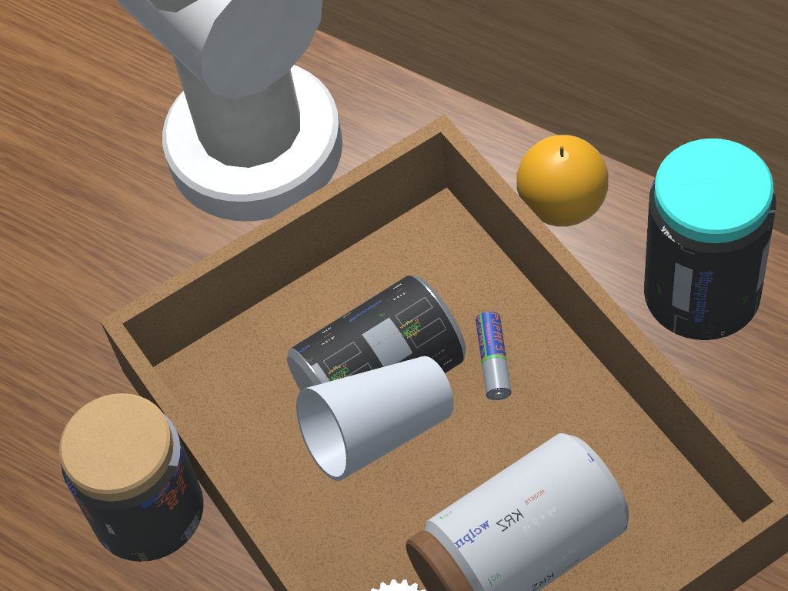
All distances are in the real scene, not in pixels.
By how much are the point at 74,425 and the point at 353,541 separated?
0.690 ft

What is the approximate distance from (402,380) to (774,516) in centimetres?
25.9

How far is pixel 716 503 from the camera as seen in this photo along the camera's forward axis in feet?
3.96

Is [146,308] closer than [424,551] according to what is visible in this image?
No

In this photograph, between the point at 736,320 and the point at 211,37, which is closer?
the point at 211,37

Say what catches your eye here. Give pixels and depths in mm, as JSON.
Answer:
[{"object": "can", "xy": [381, 335], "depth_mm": 1217}, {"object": "battery", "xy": [493, 355], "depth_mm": 1263}]

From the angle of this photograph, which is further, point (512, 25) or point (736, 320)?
point (512, 25)

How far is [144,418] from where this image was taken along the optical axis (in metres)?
1.16

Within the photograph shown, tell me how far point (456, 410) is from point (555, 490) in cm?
14.7

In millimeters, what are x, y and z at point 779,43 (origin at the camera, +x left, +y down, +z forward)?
(-330, -215, 1493)

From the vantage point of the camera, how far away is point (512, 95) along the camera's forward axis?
1.79m

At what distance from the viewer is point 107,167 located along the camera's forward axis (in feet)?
4.63

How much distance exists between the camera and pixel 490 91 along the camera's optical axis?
5.917ft

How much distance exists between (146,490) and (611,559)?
0.32m

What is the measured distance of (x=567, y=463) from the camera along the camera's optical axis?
1.15m

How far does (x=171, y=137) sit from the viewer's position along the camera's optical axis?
1.38 m

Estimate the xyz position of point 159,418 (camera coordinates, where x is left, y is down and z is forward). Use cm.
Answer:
(15.5, 8.1, 115.8)

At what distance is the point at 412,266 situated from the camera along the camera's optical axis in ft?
4.37
